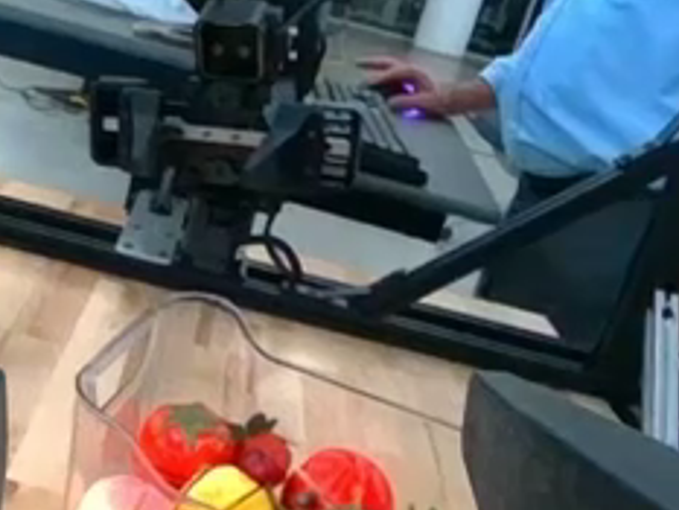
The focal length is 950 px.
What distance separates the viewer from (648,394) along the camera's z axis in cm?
73.2

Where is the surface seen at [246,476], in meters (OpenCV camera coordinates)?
(-0.044, 0.103, 0.440)

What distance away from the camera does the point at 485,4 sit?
4277 millimetres

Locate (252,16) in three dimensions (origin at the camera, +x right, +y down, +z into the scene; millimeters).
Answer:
(-57, -152, 601)

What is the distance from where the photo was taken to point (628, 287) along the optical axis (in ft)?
2.688

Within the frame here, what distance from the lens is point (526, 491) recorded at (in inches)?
3.85

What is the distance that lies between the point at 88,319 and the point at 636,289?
453mm

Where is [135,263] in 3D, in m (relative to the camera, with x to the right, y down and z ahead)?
(-0.155, 0.007, 0.700)

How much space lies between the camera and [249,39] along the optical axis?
60.9 centimetres

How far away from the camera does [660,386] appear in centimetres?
73.3

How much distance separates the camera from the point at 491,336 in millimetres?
824

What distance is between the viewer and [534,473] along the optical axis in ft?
0.316

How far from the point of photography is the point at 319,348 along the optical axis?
2.270ft
